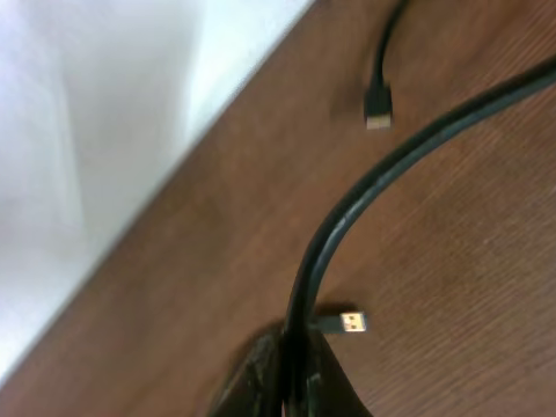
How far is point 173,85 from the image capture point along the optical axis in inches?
10.41

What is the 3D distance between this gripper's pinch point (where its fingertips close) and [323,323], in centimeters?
15.9

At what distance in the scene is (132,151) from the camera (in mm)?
285

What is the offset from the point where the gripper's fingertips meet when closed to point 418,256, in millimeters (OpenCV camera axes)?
(79, -6, 125)

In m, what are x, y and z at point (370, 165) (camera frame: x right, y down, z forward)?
(0.058, -0.027, 0.231)

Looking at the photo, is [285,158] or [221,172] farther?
[221,172]

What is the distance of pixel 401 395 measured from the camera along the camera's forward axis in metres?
0.225

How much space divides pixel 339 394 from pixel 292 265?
0.196 metres

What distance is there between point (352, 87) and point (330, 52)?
2.8cm

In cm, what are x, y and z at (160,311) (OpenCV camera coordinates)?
(-9.5, 8.3, 31.0)

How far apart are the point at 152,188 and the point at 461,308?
0.239 m

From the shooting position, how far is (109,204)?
0.305 meters

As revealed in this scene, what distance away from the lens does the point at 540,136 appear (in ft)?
0.625

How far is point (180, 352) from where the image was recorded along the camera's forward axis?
11.88 inches

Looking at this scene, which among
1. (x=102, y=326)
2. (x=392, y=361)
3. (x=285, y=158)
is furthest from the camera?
(x=102, y=326)

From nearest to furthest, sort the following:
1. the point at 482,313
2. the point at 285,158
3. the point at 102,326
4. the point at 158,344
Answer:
the point at 482,313 < the point at 285,158 < the point at 158,344 < the point at 102,326

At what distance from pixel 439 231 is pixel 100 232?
263mm

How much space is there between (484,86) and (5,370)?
496mm

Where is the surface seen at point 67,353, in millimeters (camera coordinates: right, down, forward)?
(-197, 137, 362)

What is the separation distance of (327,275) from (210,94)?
149mm

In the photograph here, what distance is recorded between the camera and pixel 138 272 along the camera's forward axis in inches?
12.59

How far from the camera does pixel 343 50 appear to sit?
0.778 feet

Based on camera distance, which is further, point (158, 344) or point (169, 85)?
point (158, 344)

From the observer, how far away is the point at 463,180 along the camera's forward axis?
0.208 metres

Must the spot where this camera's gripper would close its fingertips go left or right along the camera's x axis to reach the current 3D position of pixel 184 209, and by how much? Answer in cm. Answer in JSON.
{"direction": "left", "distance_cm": 7.7}

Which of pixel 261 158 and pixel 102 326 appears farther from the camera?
pixel 102 326

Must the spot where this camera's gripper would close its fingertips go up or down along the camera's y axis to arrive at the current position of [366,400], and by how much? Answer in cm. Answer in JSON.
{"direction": "down", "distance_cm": 8.7}
